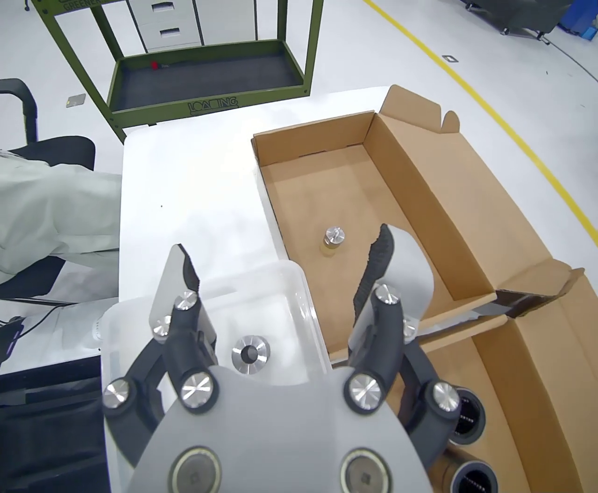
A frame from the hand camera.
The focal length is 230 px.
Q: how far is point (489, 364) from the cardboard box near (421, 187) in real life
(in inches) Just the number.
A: 9.7
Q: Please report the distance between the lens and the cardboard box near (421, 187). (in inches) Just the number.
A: 12.3
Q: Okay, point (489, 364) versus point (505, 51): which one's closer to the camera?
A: point (489, 364)
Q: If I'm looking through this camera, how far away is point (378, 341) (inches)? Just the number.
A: 2.8
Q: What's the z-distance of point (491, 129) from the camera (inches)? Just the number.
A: 53.7
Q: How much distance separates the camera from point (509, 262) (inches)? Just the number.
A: 11.3
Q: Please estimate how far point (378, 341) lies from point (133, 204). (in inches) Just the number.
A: 16.6
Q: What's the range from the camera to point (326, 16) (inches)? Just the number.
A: 75.7
